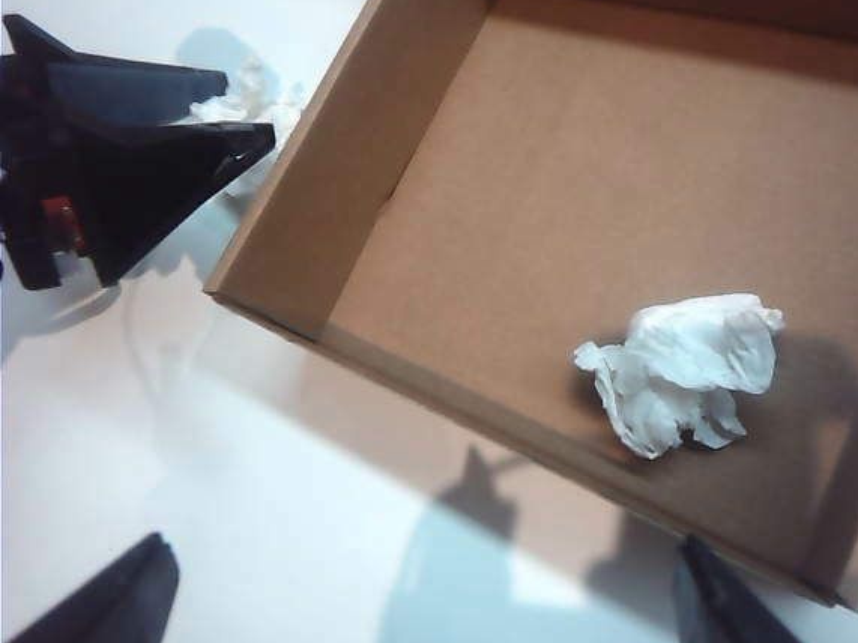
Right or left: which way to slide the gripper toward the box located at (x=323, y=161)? Left
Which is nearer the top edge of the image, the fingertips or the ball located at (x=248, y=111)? The ball located at (x=248, y=111)
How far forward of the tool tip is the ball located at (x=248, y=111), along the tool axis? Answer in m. About 0.246 m
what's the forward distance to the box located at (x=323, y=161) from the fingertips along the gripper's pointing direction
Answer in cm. About 17.3 cm
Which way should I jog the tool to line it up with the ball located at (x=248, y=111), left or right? Left
